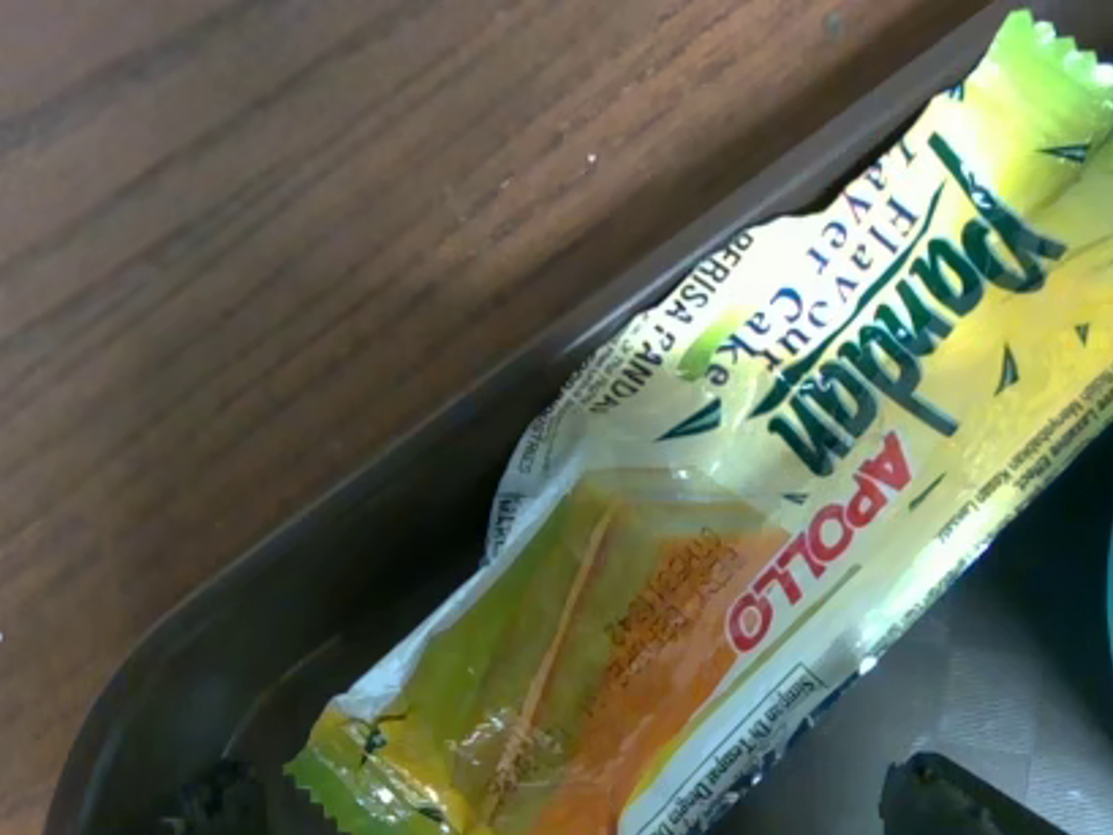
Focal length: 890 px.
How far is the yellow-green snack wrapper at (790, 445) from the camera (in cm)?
10.5
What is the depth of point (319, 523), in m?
0.126
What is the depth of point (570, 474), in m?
0.114
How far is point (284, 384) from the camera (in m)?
0.134
